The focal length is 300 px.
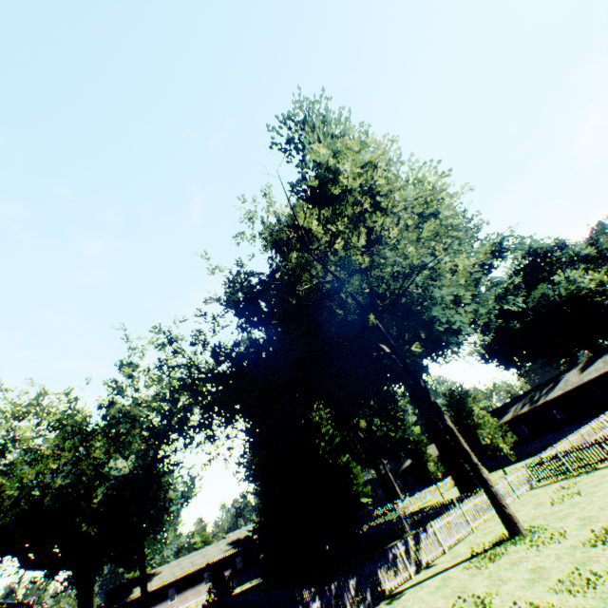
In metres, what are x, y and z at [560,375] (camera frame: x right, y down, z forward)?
(33.65, 9.39, 39.81)

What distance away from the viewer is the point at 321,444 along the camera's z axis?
53500 mm

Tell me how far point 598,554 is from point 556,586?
1.78 meters

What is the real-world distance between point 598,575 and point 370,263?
42.2 ft

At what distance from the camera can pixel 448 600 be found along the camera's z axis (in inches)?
388

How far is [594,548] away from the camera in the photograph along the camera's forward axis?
884 centimetres

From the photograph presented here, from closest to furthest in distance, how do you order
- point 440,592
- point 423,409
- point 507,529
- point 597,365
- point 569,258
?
point 440,592
point 507,529
point 423,409
point 597,365
point 569,258

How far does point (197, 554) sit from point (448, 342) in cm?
5404

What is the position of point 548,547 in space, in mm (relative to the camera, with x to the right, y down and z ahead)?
(8279, 8247, 10289)

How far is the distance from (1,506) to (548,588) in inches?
1628

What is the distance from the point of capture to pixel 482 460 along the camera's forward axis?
48.9 m

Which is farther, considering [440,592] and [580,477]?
[580,477]

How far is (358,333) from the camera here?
70.1 feet

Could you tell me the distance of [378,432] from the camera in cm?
5581

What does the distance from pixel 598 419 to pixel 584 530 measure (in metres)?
26.2

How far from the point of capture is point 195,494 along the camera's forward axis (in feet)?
165

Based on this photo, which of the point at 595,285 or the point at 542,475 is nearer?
the point at 542,475

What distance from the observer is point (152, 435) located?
3178cm

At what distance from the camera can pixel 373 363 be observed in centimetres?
2330

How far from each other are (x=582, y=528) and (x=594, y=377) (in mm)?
31771

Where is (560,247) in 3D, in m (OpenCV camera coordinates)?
(44.24, -9.77, 52.53)

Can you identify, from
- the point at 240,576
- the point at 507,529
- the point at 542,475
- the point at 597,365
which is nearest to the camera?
the point at 507,529

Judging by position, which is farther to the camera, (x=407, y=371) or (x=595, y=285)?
(x=595, y=285)
